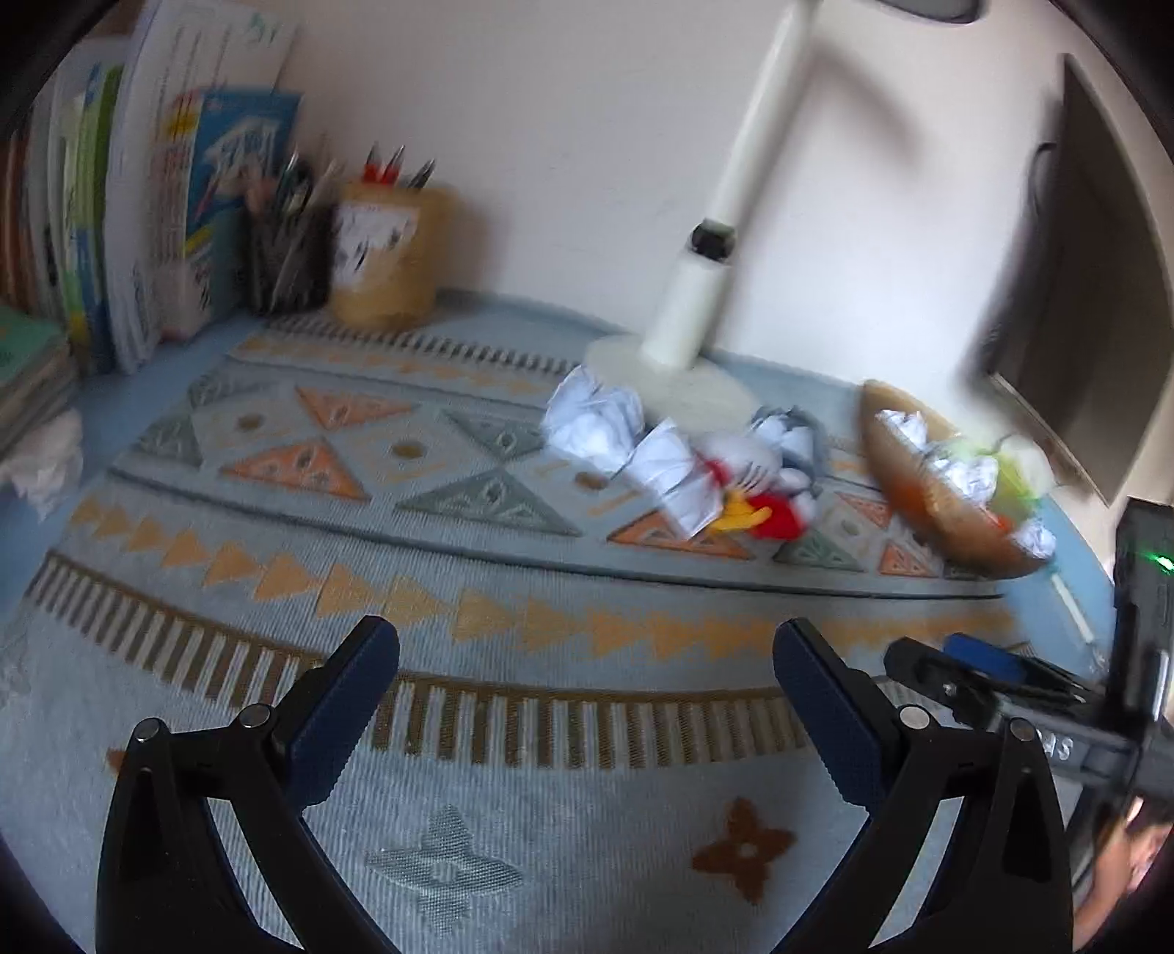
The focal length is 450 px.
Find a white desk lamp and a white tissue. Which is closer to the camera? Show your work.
White desk lamp: pixel (679, 385), depth: about 34.6 cm
White tissue: pixel (593, 422), depth: about 23.0 cm
Depths: 23.0 < 34.6
Answer: white tissue
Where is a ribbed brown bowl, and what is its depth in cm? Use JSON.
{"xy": [960, 528], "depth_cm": 24.4}
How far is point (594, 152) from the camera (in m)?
0.315
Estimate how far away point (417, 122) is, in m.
0.281
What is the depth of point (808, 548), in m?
0.256
